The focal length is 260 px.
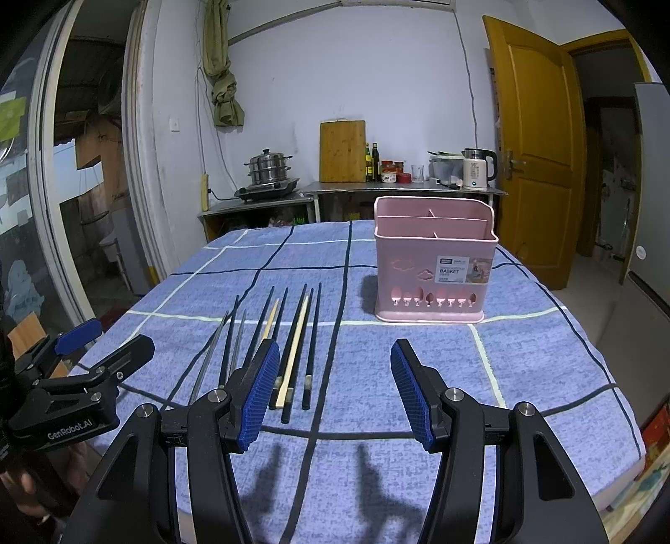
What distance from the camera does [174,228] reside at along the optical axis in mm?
1222

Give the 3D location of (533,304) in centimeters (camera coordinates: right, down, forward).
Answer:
(29.5, 3.3, 29.5)

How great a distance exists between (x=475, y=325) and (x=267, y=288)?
321mm

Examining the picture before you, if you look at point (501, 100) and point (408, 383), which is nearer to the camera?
point (408, 383)

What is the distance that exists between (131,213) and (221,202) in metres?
0.723

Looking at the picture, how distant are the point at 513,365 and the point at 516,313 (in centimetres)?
10.4

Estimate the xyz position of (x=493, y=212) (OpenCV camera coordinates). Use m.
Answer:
(0.194, -0.084, 0.261)

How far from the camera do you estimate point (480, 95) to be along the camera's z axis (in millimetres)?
1244

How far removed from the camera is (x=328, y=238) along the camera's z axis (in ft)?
2.037

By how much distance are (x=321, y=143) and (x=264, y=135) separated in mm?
435

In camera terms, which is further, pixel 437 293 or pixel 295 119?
pixel 295 119

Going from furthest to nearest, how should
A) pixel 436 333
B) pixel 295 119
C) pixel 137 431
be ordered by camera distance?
pixel 295 119
pixel 436 333
pixel 137 431

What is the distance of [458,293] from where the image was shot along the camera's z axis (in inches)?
11.18

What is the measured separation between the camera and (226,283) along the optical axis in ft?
1.474

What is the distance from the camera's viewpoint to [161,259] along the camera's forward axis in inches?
47.98

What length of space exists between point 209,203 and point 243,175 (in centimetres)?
42.2

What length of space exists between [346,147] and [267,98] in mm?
706

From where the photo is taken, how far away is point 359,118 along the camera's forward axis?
1487mm

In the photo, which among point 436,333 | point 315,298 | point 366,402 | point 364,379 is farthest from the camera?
point 315,298

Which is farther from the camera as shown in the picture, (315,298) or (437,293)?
(315,298)

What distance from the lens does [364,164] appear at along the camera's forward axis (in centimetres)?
155.4

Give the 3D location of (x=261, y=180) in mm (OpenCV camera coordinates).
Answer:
(-431, -615, 1445)

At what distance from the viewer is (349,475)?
5.86 inches
